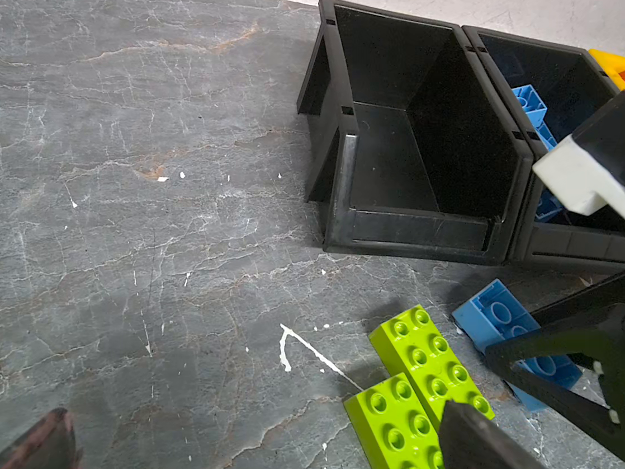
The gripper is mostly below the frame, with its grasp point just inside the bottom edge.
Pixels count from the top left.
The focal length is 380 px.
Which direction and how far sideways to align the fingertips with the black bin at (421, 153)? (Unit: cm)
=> 14.2 cm to the right
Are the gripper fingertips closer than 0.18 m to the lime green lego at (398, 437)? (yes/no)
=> yes
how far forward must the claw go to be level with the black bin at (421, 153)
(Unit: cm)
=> 25.3 cm
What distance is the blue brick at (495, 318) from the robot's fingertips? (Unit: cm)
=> 19.2 cm
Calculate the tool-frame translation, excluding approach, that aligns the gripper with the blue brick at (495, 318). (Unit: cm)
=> 14.2 cm to the right, 6.2 cm down
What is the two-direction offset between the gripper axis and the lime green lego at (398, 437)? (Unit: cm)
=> 6.7 cm to the right, 8.0 cm down
